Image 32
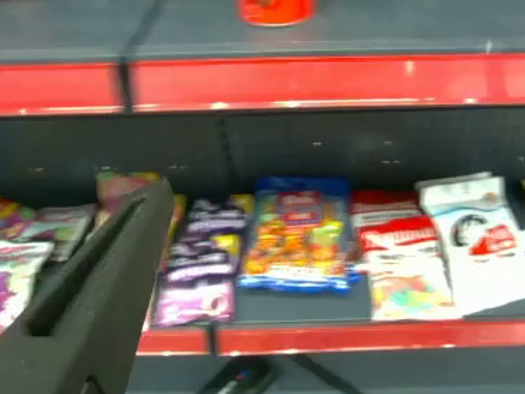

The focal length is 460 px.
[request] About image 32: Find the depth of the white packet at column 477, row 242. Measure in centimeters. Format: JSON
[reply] {"estimate_cm": 68.3}
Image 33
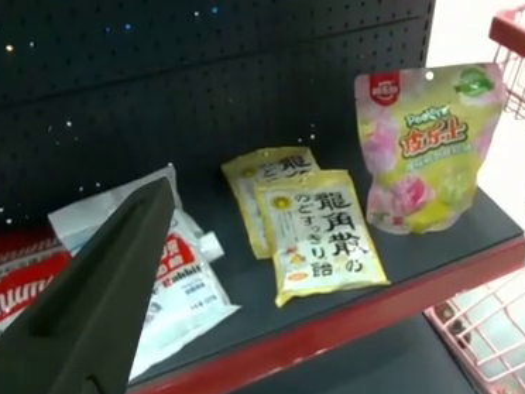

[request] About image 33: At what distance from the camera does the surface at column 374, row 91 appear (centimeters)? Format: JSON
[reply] {"estimate_cm": 50.3}
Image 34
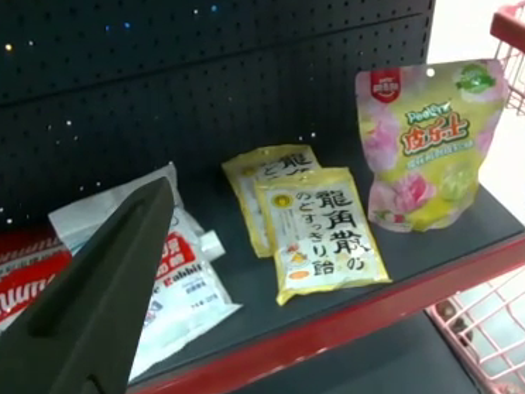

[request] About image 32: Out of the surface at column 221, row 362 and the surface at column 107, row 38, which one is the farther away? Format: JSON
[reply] {"estimate": "surface at column 221, row 362"}
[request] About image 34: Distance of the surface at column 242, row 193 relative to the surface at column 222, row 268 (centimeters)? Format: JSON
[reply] {"estimate_cm": 11.5}
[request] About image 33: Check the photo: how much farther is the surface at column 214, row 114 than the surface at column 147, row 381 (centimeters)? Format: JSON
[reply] {"estimate_cm": 17.6}
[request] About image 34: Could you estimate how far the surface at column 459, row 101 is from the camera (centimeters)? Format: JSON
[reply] {"estimate_cm": 49.6}
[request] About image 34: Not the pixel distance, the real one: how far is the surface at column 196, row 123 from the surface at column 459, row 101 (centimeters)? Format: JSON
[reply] {"estimate_cm": 34.3}
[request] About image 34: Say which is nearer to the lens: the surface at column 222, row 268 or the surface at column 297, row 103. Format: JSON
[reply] {"estimate": "surface at column 222, row 268"}
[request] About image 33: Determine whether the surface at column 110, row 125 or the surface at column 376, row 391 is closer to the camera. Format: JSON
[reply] {"estimate": "surface at column 110, row 125"}
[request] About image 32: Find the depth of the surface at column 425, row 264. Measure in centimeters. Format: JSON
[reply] {"estimate_cm": 67.3}
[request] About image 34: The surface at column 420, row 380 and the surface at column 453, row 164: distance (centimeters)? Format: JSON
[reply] {"estimate_cm": 49.2}
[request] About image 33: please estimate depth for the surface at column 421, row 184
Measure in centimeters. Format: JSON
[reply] {"estimate_cm": 53.7}
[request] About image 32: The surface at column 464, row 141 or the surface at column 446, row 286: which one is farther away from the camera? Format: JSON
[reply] {"estimate": "surface at column 464, row 141"}
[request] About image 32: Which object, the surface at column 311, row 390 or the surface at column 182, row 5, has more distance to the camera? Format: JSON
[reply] {"estimate": "surface at column 311, row 390"}
